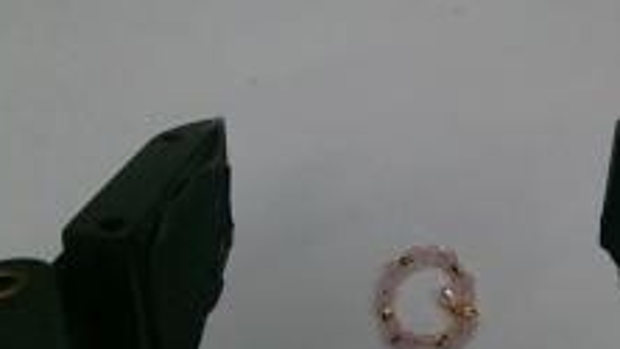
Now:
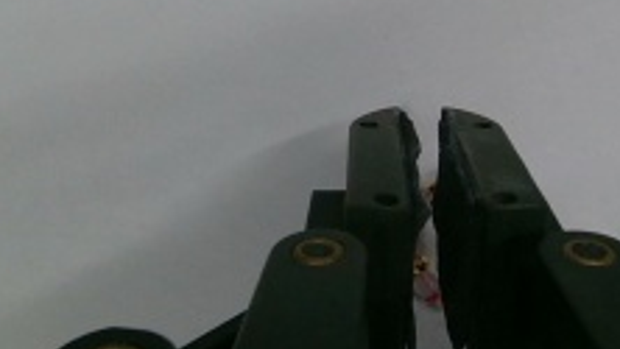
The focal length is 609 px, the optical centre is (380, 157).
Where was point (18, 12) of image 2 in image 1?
[102, 146]
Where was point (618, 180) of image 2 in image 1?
[547, 258]
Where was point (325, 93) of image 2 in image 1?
[324, 199]
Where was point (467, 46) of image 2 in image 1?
[428, 165]
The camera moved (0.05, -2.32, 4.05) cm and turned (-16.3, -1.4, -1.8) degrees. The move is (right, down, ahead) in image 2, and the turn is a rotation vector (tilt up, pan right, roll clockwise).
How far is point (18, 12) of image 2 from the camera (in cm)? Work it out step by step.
In image 1: (102, 146)
Lens distortion: small
Corrected for the turn = (102, 146) rotated by (16.3, 1.4, 1.8) degrees = (110, -41)
Shift in x = 110 - 18 = 92 px
Pixels from centre = 110 - 380 = -270 px
Depth = (focal length × move right - pixels from centre × move ahead) / shift = (609 × 0.05 - (-270) × 4.05) / 92 = (30.45 - (-1093.5)) / 92 = 1123.95 / 92 = 12.2 cm
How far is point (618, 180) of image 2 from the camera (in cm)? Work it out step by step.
In image 1: (547, 258)
Lens distortion: small
Corrected for the turn = (547, 258) rotated by (16.3, 1.4, 1.8) degrees = (561, 89)
Shift in y = 89 - 180 = -91 px
Pixels from centre = 89 - 157 = -68 px
Depth = (focal length × move down - pixels from centre × move ahead) / shift = (609 × (-2.32) - (-68) × 4.05) / (-91) = (-1412.88 - (-275.4)) / (-91) = -1137.48 / (-91) = 12.5 cm
